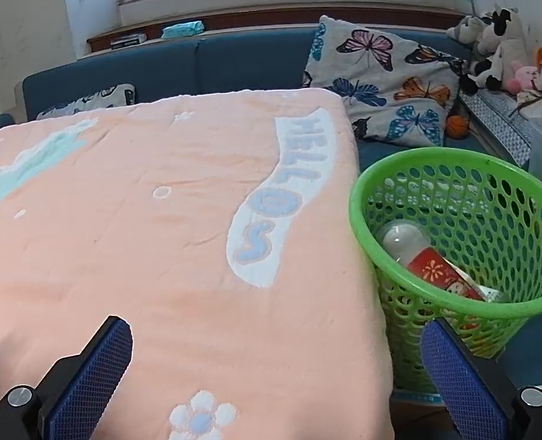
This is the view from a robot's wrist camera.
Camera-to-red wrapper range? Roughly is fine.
The red wrapper sits about 327 mm away.
